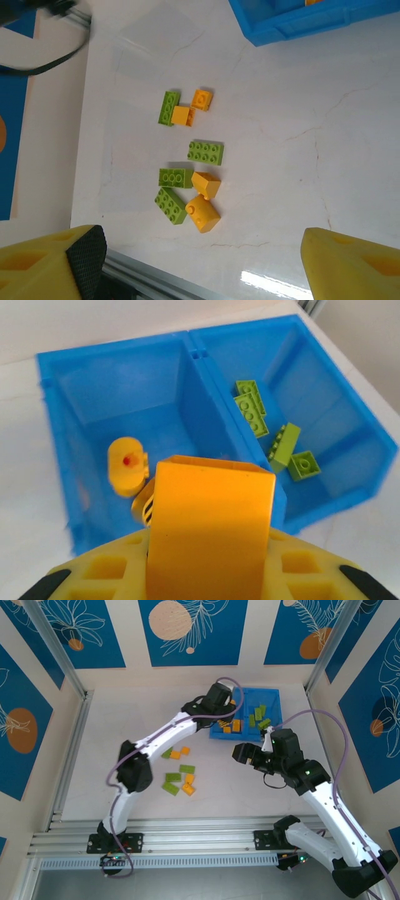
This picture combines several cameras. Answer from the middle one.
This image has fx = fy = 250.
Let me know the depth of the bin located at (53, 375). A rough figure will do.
22 centimetres.

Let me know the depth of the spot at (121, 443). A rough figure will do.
28 centimetres.

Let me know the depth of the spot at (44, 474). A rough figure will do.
29 centimetres.

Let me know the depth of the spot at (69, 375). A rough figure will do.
24 centimetres.

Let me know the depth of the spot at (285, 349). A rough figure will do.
33 centimetres.

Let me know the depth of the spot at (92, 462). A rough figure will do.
29 centimetres.

